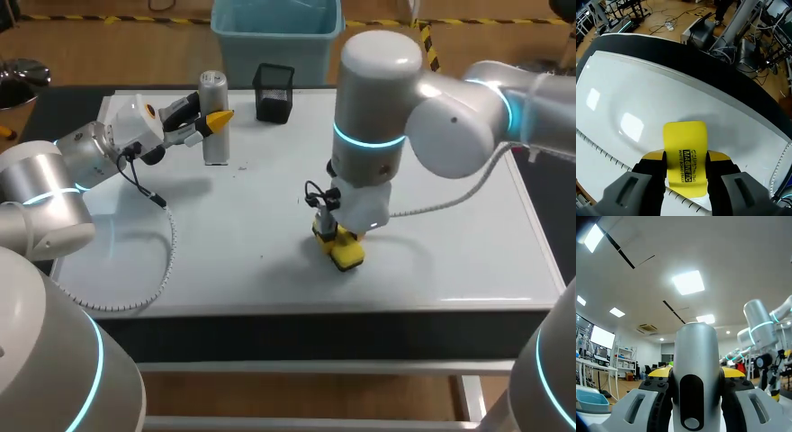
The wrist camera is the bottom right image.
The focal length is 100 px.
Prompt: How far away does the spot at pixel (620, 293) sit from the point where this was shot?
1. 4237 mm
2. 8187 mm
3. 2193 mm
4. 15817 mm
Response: 3. 2193 mm

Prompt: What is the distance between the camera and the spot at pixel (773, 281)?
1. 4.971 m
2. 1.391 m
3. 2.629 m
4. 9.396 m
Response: 2. 1.391 m

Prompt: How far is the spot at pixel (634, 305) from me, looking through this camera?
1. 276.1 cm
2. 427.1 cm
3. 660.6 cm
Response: 1. 276.1 cm

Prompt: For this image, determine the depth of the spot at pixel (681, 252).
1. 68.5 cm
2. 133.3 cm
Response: 2. 133.3 cm

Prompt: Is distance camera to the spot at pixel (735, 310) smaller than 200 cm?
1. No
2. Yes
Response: 1. No

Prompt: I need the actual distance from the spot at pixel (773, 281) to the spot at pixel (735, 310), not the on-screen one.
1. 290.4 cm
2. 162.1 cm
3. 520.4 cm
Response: 2. 162.1 cm

